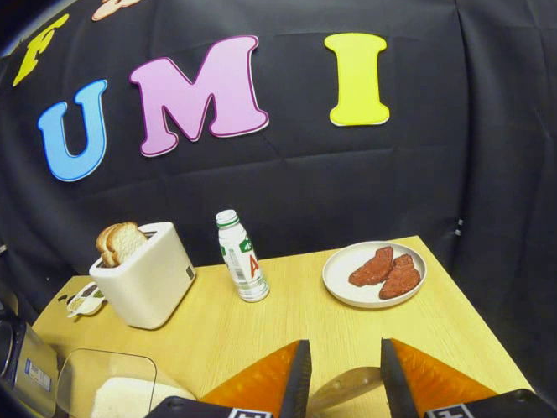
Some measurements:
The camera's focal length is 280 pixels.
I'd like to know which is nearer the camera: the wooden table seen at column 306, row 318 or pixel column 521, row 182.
The wooden table seen at column 306, row 318.

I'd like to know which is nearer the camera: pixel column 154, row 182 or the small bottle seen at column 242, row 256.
The small bottle seen at column 242, row 256.

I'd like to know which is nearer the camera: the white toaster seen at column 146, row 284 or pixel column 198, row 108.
The white toaster seen at column 146, row 284.

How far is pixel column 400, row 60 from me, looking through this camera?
57.2 centimetres.

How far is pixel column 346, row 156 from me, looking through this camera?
67.2 centimetres.

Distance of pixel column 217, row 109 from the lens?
63.8 centimetres.

